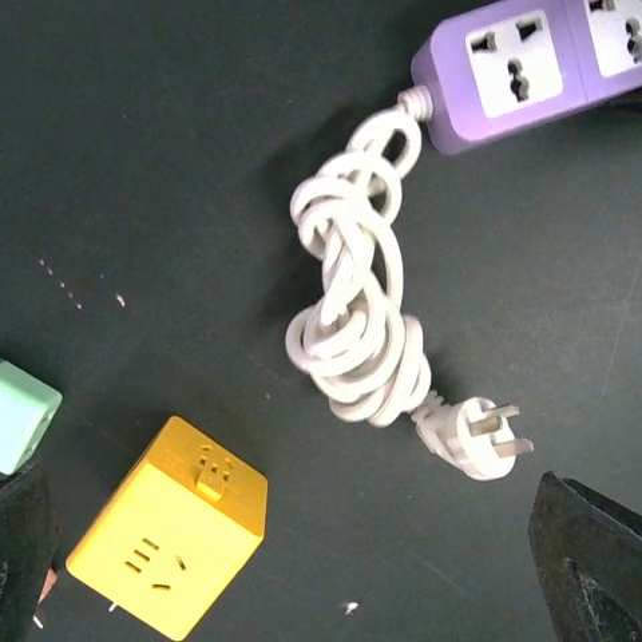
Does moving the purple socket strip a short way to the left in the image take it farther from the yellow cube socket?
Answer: no
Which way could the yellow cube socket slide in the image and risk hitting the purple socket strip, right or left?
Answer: right
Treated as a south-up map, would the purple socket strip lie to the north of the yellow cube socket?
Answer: no
